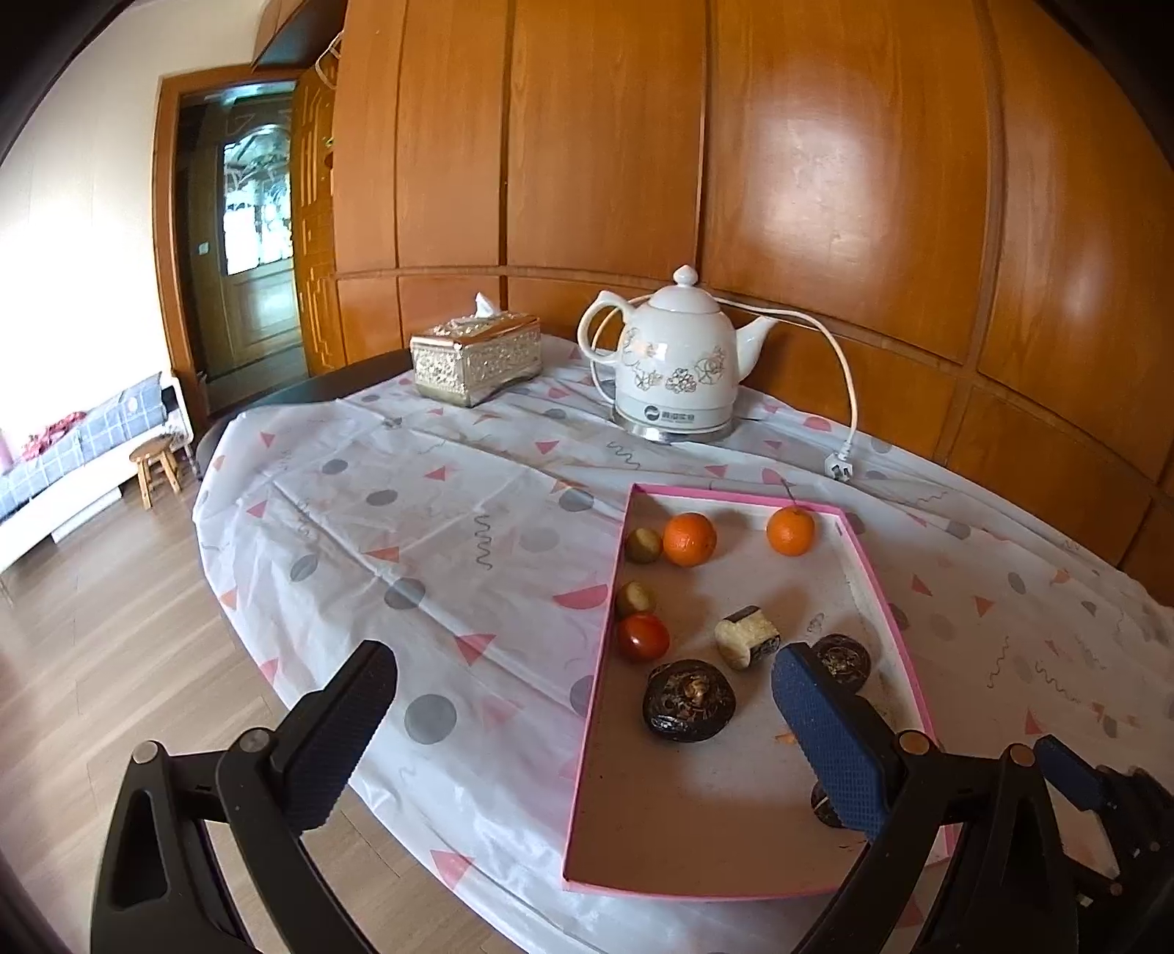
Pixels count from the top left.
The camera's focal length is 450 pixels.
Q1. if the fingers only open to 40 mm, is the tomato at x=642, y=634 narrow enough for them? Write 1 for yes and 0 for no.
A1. 1

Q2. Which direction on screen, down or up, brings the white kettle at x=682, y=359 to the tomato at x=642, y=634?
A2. down

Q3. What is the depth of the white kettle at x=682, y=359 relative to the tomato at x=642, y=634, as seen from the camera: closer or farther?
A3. farther

